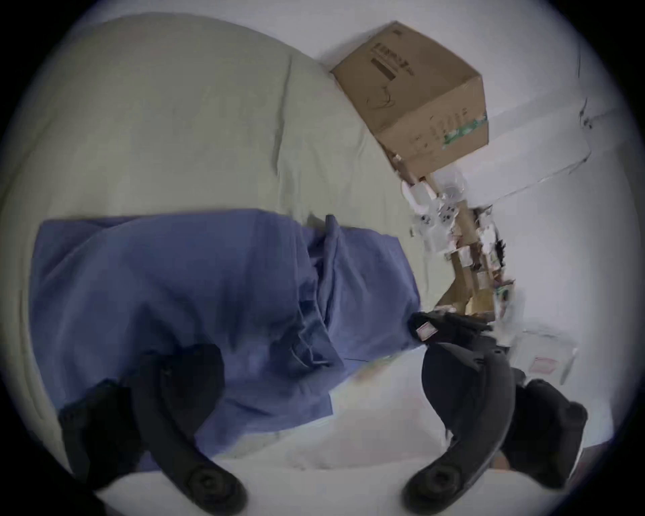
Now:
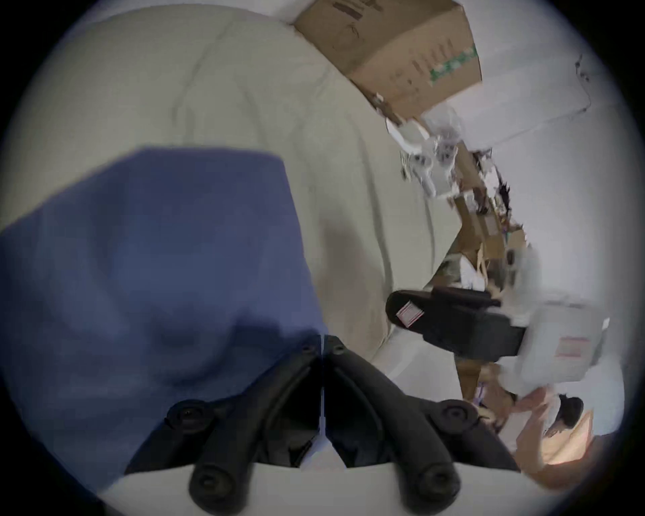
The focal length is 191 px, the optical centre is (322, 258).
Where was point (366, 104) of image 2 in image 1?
[388, 165]
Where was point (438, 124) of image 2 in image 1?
[445, 183]
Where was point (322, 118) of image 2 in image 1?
[361, 181]
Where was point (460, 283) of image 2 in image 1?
hidden
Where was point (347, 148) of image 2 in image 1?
[376, 209]
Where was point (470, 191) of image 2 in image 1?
[466, 248]
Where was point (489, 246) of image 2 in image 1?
[479, 300]
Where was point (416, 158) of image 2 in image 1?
[422, 218]
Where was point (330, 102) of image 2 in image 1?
[366, 166]
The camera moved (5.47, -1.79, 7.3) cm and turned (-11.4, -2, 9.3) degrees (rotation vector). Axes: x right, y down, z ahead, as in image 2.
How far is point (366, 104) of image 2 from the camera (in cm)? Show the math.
Same point in image 1: (388, 165)
Lens distortion: too large to triangulate
Depth ≈ 39.5 cm
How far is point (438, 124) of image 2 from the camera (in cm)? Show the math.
Same point in image 1: (445, 183)
Lens distortion: too large to triangulate
Depth ≈ 76.9 cm
